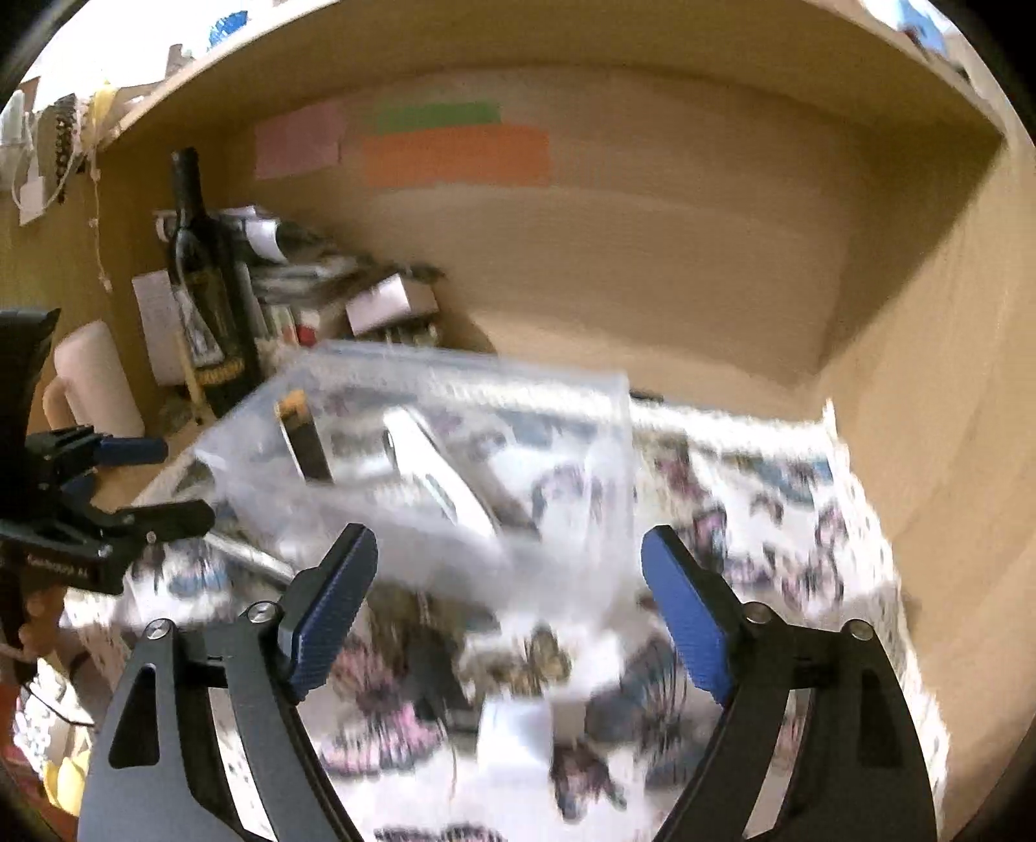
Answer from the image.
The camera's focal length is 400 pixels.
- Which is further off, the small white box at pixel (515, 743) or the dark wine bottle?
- The dark wine bottle is the more distant one.
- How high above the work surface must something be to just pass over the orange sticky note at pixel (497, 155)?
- Its top is 24.1 cm up.
